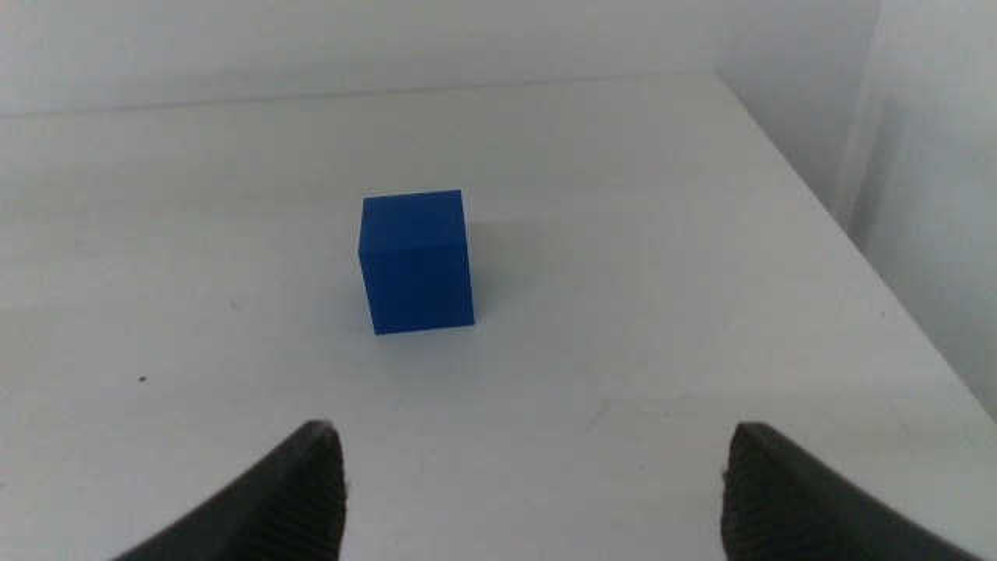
I need the width of the blue cube located at (413, 236).
A. 5.0 centimetres B. 10.4 centimetres
A.
Tell me the distance from the viewpoint to the blue cube located at (413, 236).
A. 33.2 centimetres B. 51.2 centimetres
A.
